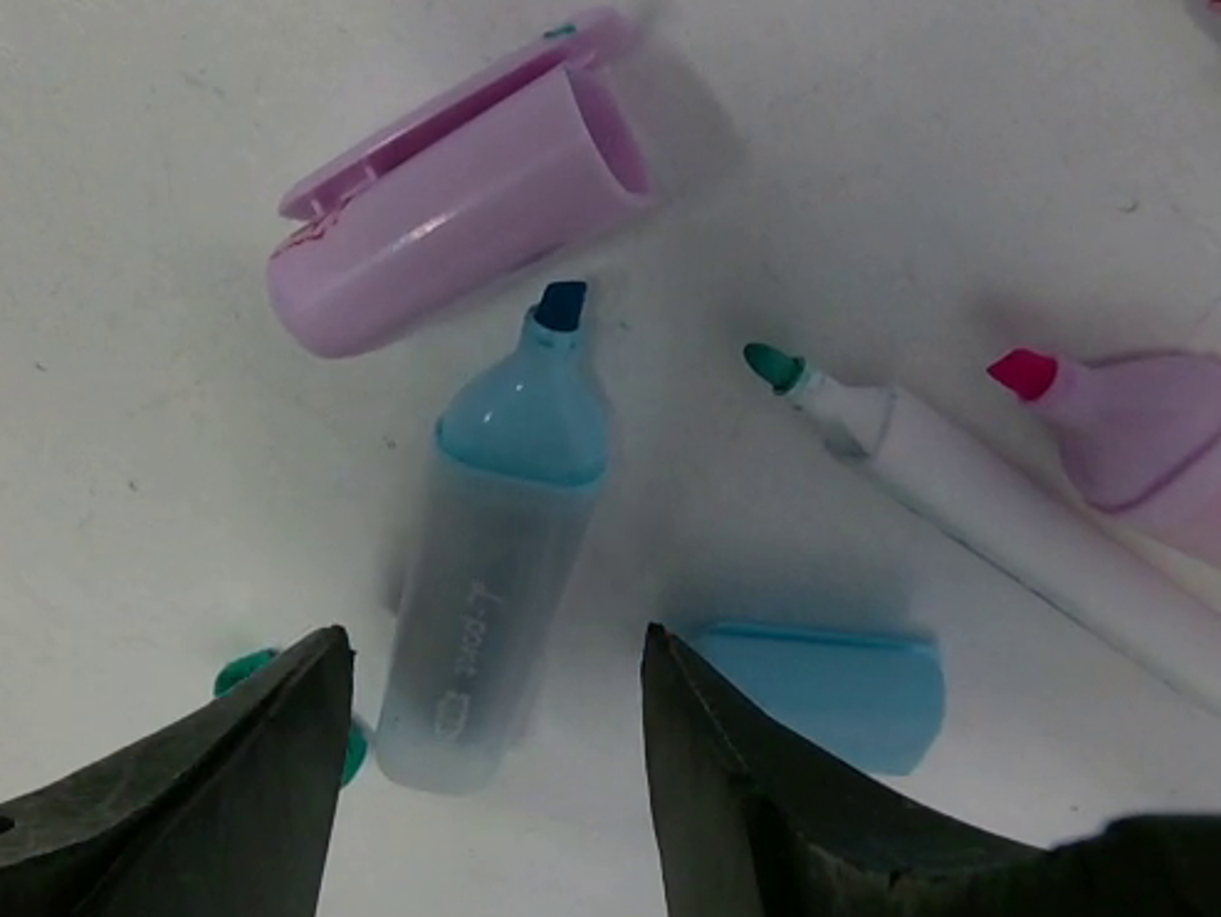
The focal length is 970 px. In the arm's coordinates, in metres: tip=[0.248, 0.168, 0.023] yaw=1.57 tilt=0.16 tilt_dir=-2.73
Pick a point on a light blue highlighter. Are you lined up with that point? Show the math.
Light blue highlighter: at (856, 693)
Spot straight below the gripper: (491, 653)
Gap right in the picture ≈ 0.056 m
Gap up in the picture ≈ -0.005 m
Picture right, in the arm's axes = (cos(yaw), sin(yaw)) = (cos(1.57), sin(1.57)) = (0.001, 1.000)
Picture up, in the arm's axes = (-sin(yaw), cos(yaw)) = (-1.000, 0.001)
Move = gap right · picture right + gap up · picture up = 0.056 · (0.001, 1.000) + (-0.005) · (-1.000, 0.001) = (0.005, 0.056) m
Goal = tip + move = (0.248, 0.168) + (0.005, 0.056) = (0.253, 0.224) m
Length of the move = √(0.005² + 0.056²) = 0.056 m
Lined up (within 0.02 m)? 0.056 ≥ 0.02, so no
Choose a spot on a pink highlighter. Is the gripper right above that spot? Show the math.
Pink highlighter: at (1180, 441)
Spot straight below the gripper: (491, 653)
Gap right in the picture ≈ 0.084 m
Gap up in the picture ≈ 0.044 m
Picture right, in the arm's axes = (cos(yaw), sin(yaw)) = (cos(1.57), sin(1.57)) = (0.001, 1.000)
Picture up, in the arm's axes = (-sin(yaw), cos(yaw)) = (-1.000, 0.001)
Move = gap right · picture right + gap up · picture up = 0.084 · (0.001, 1.000) + 0.044 · (-1.000, 0.001) = (-0.044, 0.084) m
Goal = tip + move = (0.248, 0.168) + (-0.044, 0.084) = (0.204, 0.252) m
Length of the move = √((-0.044)² + 0.084²) = 0.095 m
Lined up (within 0.02 m)? 0.095 ≥ 0.02, so no
